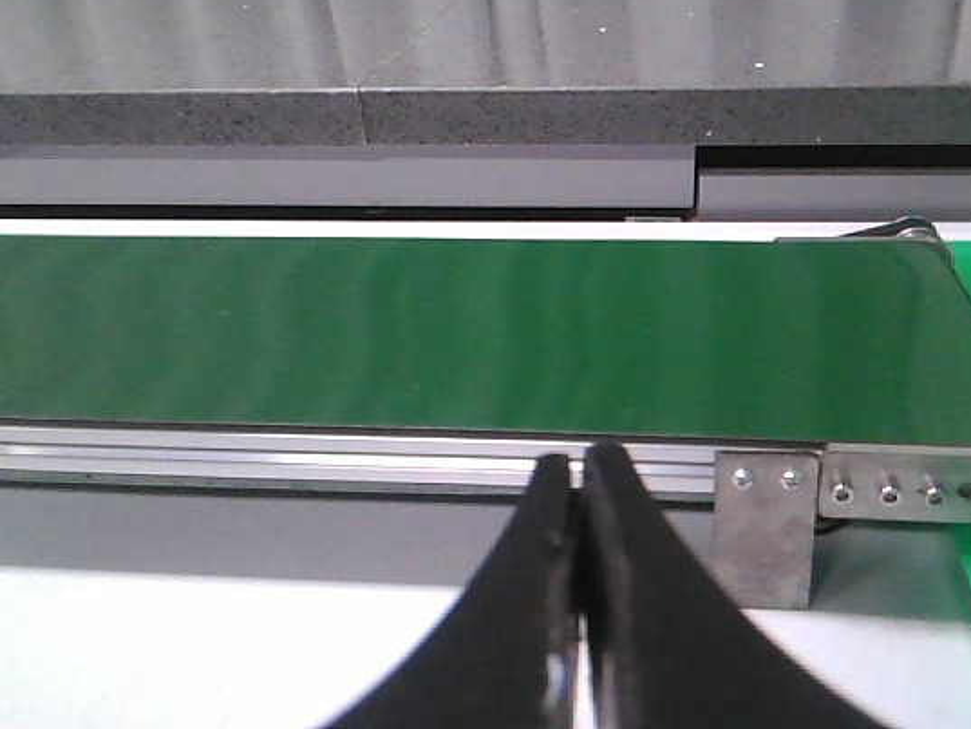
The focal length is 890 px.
Q: How far should the hand move laterally to line up with the green conveyor belt seen at (472, 331), in inches?
A: 1.8 inches to the left, more or less.
Q: How far forward must the end effector still travel before its fingertips draw even with the green conveyor belt seen at (472, 331), in inches?
A: Approximately 9.0 inches.
